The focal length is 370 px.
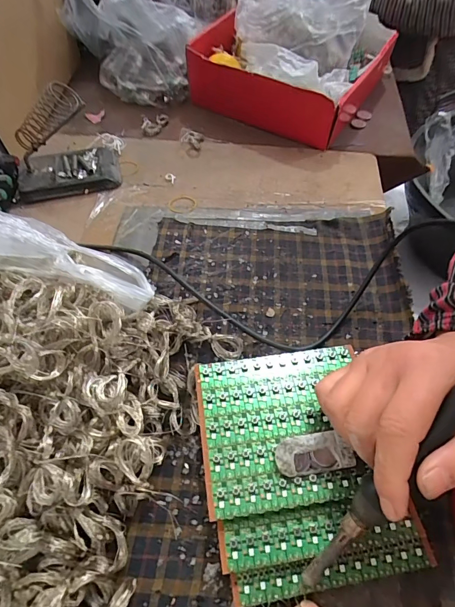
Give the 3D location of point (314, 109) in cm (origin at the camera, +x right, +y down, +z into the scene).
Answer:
(10.1, -22.5, 43.4)

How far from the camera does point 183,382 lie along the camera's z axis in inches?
11.44

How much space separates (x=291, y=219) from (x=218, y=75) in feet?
0.702

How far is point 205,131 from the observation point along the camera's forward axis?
49.4 cm

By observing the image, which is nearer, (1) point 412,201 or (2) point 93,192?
(2) point 93,192

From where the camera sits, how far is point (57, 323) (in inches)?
9.48

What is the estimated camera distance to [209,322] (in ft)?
1.094

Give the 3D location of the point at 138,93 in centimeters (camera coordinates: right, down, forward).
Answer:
(-12.2, -28.9, 52.2)

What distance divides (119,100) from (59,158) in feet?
0.535

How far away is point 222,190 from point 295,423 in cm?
28.3

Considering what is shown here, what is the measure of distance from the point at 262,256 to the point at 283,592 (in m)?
0.272

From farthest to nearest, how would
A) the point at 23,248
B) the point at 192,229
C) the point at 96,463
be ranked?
the point at 192,229 > the point at 23,248 > the point at 96,463

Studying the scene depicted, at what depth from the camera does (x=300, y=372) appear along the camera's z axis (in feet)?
0.933

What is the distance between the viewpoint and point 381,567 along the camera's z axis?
0.736 feet

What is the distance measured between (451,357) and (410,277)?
0.603 meters

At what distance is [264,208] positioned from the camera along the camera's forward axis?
1.375 ft

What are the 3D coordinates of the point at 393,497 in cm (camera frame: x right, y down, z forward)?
(8.2, 9.5, 17.9)

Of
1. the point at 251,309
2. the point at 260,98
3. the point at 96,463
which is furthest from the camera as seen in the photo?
the point at 260,98

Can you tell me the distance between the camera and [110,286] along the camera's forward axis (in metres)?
0.278

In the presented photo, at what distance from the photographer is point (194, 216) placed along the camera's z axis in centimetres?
40.7

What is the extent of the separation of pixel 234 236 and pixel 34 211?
22.1cm

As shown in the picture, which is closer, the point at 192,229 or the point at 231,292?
the point at 231,292

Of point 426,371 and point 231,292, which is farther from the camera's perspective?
point 231,292
